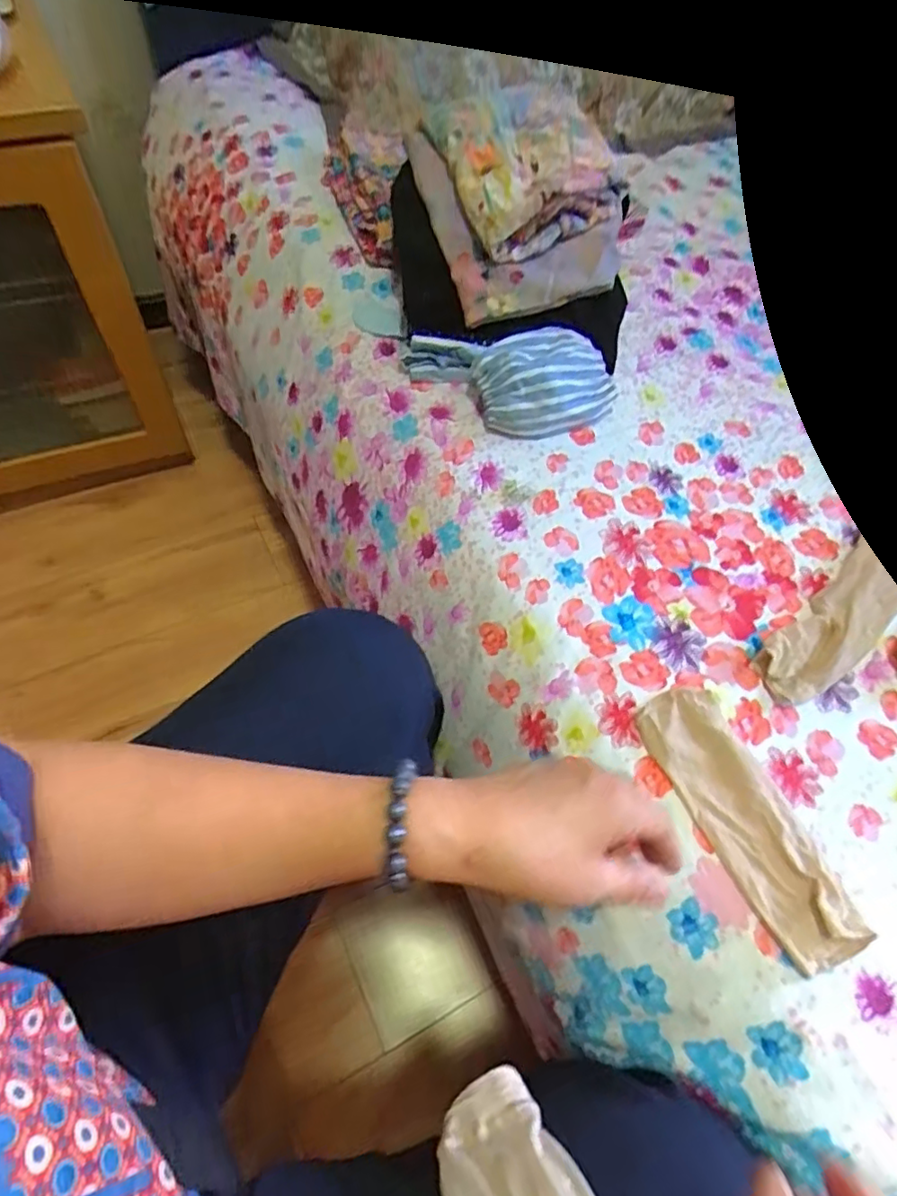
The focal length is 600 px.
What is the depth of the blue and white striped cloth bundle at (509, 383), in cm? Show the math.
Opposite edges: (410, 379), (607, 368)
Actual size ≈ 18.5 cm
Size in the image = sqrt((607 - 410)^2 + (379 - 368)^2) = 197 px
Distance = focal length * actual size / size in the image = 600 * 18.5 / 197 = 56.3 cm
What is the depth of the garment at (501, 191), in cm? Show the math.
Opposite edges: (489, 93), (552, 309)
Actual size ≈ 21.0 cm
Size in the image = sqrt((552 - 489)^2 + (309 - 93)^2) = 225 px
Distance = focal length * actual size / size in the image = 600 * 21.0 / 225 = 56.0 cm
